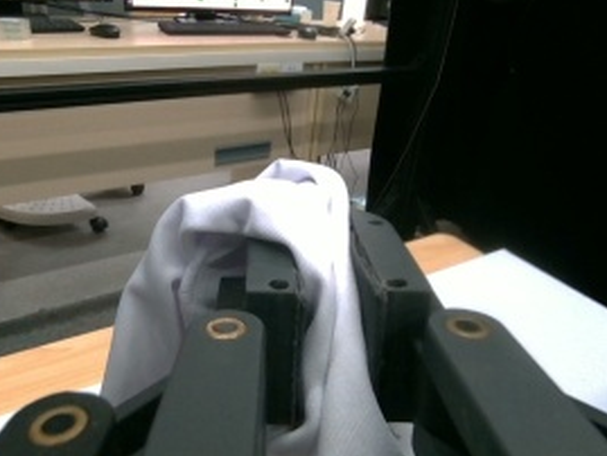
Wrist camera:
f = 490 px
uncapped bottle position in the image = uncapped bottle not visible
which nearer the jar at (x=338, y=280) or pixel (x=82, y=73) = not found
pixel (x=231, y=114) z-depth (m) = 1.6
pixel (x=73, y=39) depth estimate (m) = 1.3
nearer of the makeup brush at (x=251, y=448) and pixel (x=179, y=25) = not in frame
